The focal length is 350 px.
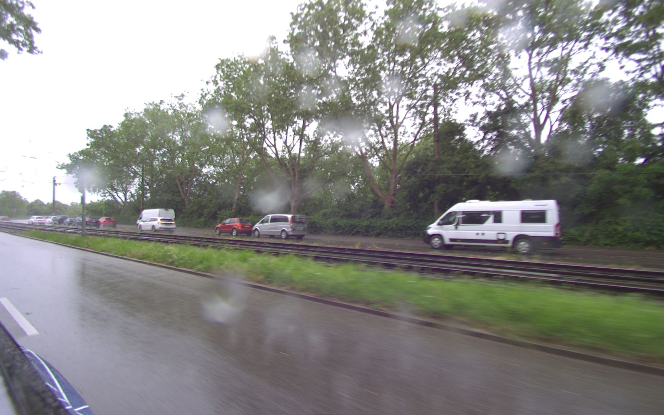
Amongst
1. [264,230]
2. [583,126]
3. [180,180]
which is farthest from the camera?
[180,180]

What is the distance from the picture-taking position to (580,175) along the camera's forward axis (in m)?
21.0

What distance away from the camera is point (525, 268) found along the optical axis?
870 cm

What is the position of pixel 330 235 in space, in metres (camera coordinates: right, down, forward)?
(0.27, 2.50, 30.70)

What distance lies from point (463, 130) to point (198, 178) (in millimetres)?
39350

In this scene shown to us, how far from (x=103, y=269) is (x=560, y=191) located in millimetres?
26320

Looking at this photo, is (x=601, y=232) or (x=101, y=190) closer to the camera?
(x=601, y=232)

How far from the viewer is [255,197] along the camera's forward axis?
1677 inches

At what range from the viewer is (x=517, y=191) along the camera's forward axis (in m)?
23.0

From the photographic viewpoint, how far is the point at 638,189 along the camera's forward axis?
17763mm

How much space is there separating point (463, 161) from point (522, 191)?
13.5 feet

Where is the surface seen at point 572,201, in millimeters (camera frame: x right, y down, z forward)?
(15877, -324, 22311)

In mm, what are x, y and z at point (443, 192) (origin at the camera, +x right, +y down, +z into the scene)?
(7734, -880, 22791)

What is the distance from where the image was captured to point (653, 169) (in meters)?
16.7

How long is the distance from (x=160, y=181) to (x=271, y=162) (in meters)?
20.2

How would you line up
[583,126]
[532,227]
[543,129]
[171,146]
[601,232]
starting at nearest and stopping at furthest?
1. [532,227]
2. [601,232]
3. [543,129]
4. [583,126]
5. [171,146]

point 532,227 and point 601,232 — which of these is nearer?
point 532,227

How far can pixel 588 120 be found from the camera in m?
28.0

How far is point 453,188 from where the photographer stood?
2288 centimetres

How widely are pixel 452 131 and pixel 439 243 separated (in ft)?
33.9

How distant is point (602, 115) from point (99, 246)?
36297 millimetres

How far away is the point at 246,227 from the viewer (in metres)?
30.1

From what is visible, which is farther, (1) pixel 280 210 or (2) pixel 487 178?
(1) pixel 280 210
